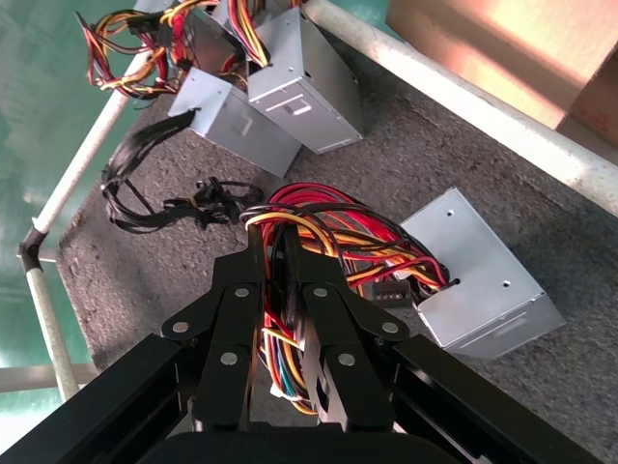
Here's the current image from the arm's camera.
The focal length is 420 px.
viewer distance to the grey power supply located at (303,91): 41.6 cm
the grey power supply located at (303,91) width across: 16.8 cm
